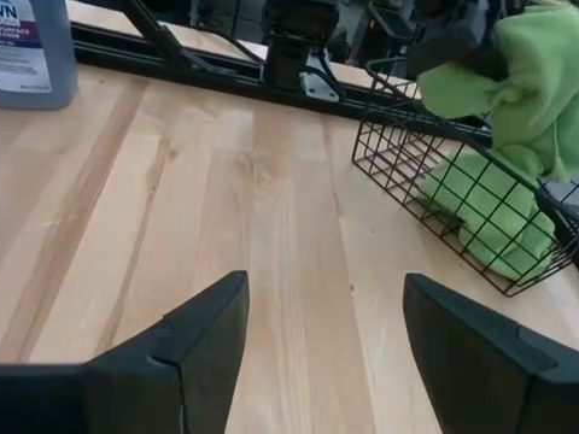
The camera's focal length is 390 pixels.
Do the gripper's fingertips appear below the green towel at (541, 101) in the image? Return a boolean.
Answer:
true
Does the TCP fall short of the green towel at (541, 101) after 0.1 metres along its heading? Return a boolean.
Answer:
true
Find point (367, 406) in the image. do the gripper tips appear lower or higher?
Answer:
higher
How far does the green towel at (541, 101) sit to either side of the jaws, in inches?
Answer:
7.9 inches to the right
